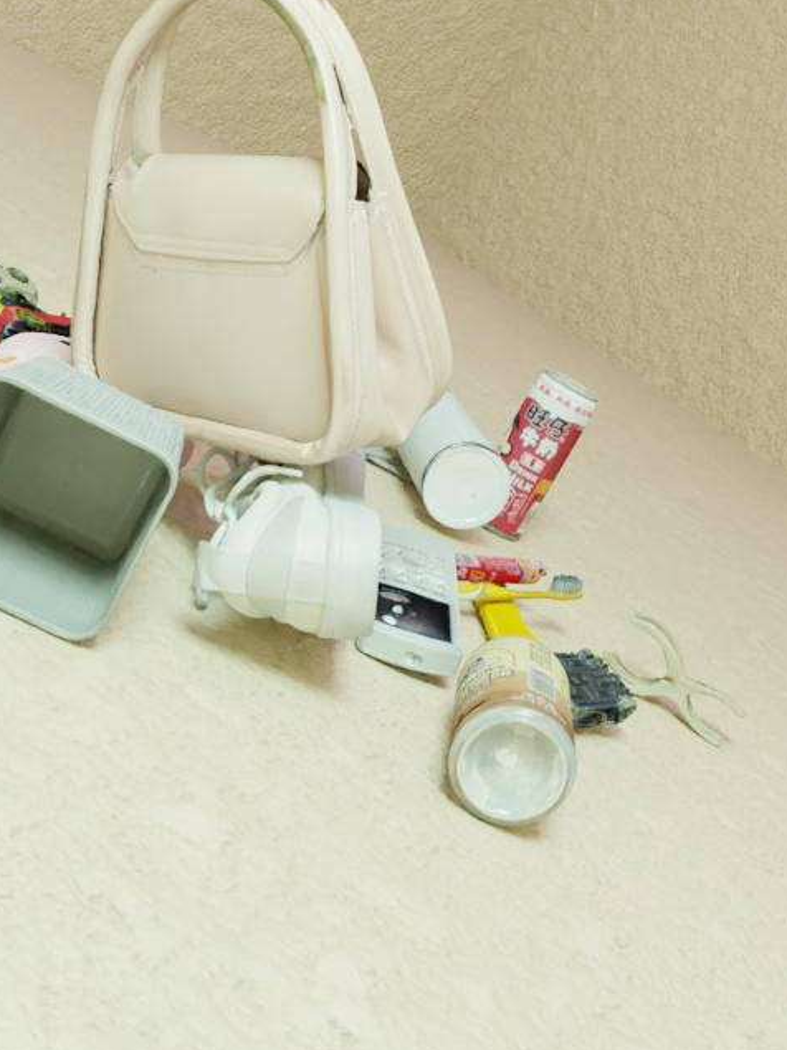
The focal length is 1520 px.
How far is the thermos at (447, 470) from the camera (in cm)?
120.5
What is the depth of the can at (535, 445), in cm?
121.6
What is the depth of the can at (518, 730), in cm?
73.0
